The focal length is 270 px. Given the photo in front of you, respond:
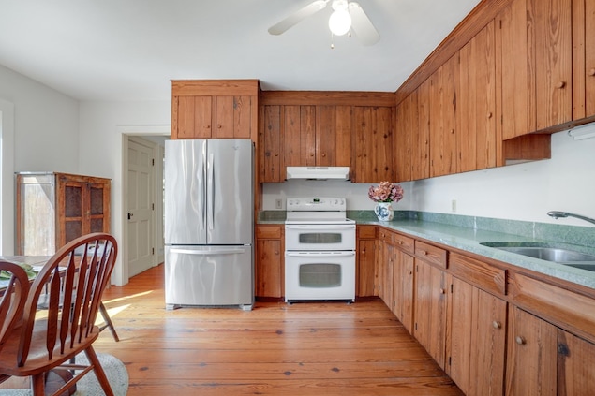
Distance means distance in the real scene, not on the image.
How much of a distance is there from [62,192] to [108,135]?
1.07 metres

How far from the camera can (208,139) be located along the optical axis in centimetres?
291

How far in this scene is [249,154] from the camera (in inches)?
108

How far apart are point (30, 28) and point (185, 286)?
242 centimetres

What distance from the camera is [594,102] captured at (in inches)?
42.3

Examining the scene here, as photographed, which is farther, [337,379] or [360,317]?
[360,317]

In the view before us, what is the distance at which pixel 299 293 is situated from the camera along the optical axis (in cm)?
286

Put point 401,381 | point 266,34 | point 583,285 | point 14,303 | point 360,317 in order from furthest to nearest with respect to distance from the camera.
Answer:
1. point 360,317
2. point 266,34
3. point 401,381
4. point 14,303
5. point 583,285

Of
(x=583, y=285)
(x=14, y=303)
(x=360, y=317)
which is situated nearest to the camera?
(x=583, y=285)

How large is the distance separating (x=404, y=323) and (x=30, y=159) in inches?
158

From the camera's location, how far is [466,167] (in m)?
1.92

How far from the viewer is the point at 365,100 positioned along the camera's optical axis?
3201 mm

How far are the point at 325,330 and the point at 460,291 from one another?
125cm

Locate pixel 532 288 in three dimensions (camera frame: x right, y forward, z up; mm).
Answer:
(873, 1008, -337)

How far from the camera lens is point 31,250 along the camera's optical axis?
8.90 ft

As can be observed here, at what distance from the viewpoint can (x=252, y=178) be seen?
2.80m

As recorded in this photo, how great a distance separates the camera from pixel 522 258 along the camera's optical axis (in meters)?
1.05

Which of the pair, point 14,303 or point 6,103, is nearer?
point 14,303

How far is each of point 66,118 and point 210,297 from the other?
284 cm

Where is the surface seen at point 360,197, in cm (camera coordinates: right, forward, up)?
(80, 345, 1)

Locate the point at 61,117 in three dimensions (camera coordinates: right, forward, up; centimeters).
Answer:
(-283, 326, 97)

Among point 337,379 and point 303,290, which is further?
point 303,290

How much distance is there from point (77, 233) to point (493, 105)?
3.96m
